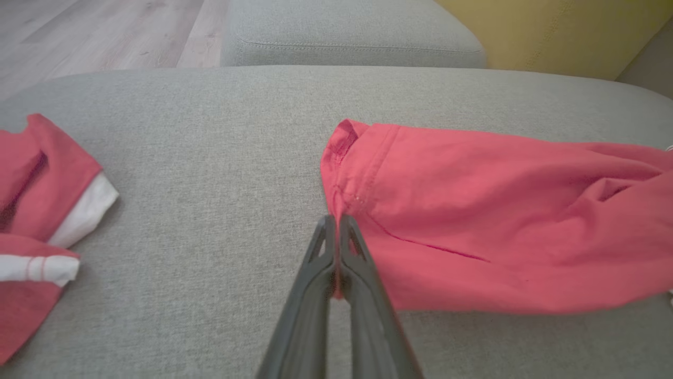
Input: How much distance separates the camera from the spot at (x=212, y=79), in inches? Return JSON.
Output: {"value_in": 10.7}
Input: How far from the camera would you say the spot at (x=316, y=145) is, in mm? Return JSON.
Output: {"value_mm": 209}
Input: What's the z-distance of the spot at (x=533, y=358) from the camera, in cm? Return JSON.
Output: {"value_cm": 13.2}
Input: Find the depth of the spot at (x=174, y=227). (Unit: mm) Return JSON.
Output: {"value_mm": 155}
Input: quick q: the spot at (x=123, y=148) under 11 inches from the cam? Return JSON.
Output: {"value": true}
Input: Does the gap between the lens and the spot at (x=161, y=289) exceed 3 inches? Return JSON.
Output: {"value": true}
